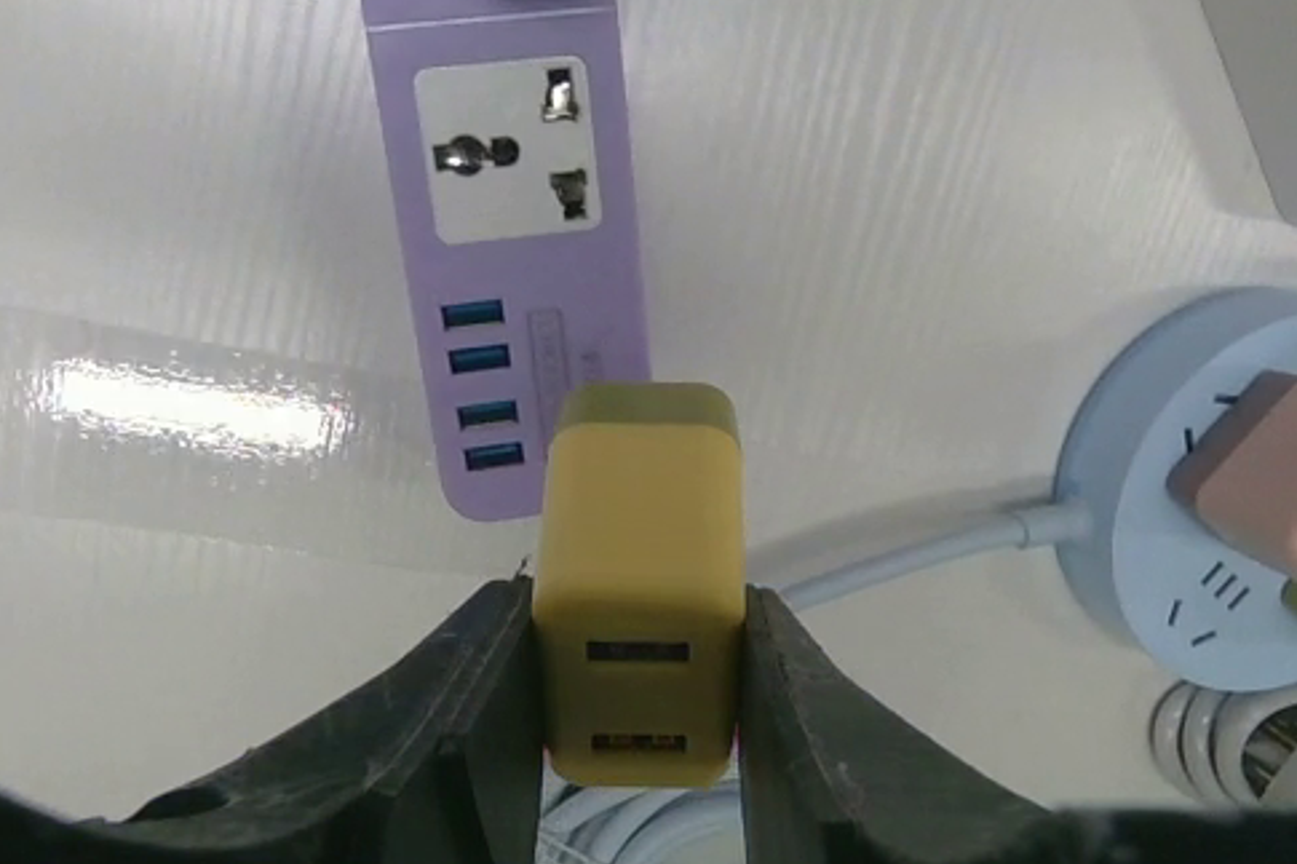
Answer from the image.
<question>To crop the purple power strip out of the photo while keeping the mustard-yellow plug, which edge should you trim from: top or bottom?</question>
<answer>Top</answer>
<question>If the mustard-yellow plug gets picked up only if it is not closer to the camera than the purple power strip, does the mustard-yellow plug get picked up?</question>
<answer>No</answer>
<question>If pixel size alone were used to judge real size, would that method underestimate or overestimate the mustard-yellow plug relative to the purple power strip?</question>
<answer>Overestimate</answer>
